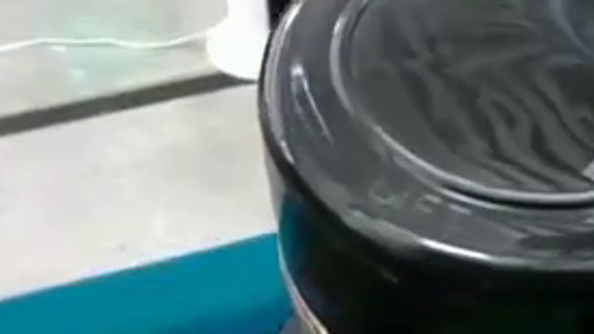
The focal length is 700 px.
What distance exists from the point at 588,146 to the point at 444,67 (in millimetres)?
14

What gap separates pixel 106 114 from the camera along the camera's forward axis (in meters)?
1.676

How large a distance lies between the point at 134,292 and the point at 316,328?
0.186 metres

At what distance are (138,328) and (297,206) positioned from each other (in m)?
0.208

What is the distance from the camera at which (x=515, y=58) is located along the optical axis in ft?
0.195

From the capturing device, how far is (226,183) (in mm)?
1499

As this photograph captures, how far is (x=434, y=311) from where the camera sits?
5.2 cm

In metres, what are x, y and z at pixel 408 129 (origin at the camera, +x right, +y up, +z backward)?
(0.009, 0.003, -0.056)

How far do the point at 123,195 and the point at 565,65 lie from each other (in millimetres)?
1474

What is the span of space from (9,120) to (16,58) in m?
0.229

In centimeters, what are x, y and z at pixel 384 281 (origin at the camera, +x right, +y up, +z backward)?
(0.7, -0.9, -5.2)

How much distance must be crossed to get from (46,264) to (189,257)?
1199 mm

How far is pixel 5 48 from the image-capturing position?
72.79 inches

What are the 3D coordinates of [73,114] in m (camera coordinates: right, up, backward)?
(-0.498, 0.114, -1.674)

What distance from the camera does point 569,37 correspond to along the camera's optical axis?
61mm

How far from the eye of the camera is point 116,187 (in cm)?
149.9

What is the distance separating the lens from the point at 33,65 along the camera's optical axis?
1.796 meters

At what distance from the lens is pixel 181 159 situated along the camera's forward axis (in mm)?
1559
